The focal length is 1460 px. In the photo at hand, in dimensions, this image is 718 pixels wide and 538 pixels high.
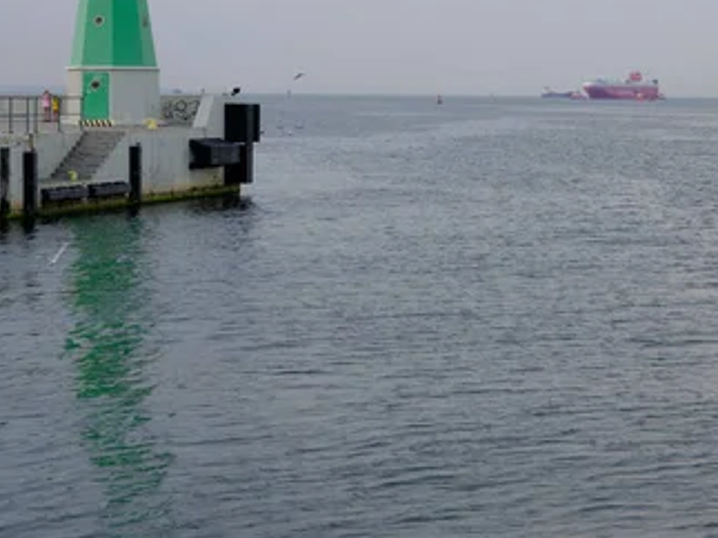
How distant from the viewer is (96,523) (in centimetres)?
1698

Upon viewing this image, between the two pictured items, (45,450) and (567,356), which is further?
(567,356)

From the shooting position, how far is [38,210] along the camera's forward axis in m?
49.0

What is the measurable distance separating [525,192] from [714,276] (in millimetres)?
32295

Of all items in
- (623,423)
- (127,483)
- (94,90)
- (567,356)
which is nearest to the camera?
(127,483)

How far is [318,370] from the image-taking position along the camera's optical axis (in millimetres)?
25737

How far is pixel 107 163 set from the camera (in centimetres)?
5258

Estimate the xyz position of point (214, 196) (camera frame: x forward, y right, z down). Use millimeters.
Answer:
(60031, -5965, -2982)

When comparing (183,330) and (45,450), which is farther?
(183,330)

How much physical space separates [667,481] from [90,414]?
874 centimetres

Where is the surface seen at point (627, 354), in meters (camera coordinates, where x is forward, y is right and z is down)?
(27.73, 5.07, 1.61)

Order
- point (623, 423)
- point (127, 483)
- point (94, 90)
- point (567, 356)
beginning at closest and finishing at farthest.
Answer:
point (127, 483) → point (623, 423) → point (567, 356) → point (94, 90)

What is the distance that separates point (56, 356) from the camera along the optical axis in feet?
87.8

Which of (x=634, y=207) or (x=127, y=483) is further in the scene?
(x=634, y=207)

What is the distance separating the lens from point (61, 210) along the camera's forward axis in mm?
50366

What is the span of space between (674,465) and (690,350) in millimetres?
8964

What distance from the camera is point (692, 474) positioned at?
19326 mm

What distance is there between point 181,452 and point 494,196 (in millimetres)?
48771

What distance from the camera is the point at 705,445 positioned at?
68.3 feet

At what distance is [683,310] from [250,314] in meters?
9.87

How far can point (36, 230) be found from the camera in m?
46.7

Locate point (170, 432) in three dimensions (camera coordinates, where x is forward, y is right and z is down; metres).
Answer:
(21.29, -2.76, 2.38)

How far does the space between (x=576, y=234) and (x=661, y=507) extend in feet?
109
